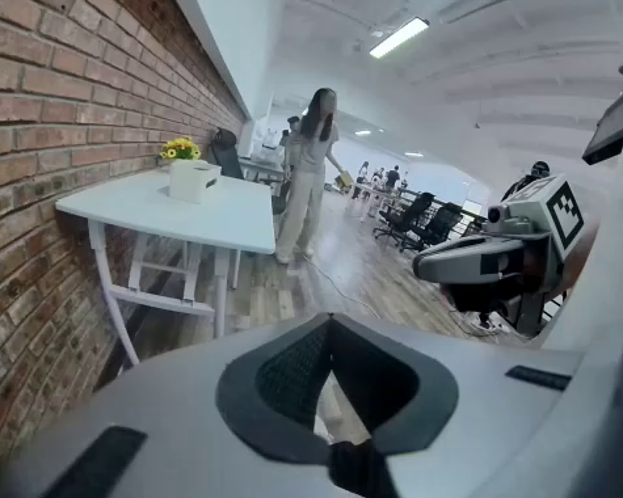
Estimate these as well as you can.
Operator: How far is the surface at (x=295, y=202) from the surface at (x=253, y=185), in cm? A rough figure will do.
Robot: 81 cm
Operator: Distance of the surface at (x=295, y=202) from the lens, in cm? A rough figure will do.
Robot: 182 cm
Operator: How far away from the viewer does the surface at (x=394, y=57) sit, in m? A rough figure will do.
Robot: 2.35 m
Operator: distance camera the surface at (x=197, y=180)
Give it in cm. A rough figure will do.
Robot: 54 cm
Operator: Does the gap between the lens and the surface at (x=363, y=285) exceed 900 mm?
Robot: yes
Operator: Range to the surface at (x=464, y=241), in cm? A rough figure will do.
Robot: 19 cm
